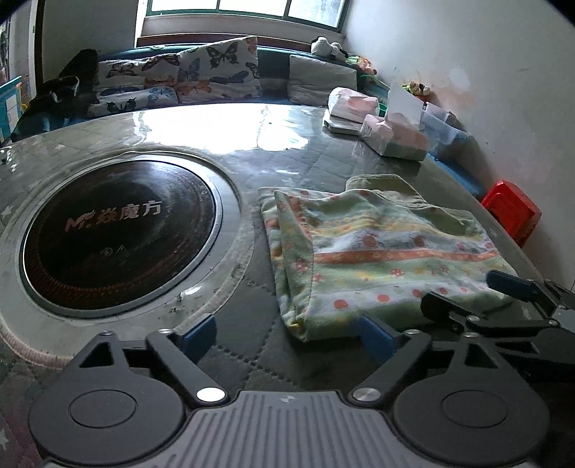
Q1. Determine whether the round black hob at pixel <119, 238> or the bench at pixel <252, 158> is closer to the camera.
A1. The round black hob is closest.

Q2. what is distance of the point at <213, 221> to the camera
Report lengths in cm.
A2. Around 24.6 centimetres.

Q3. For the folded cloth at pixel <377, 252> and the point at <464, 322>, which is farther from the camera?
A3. the folded cloth at pixel <377, 252>

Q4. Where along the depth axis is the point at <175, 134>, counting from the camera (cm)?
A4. The point at <175, 134> sits about 36.9 centimetres away.

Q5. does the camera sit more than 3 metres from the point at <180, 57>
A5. nope

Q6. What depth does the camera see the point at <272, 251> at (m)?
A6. About 0.227 metres from the camera.

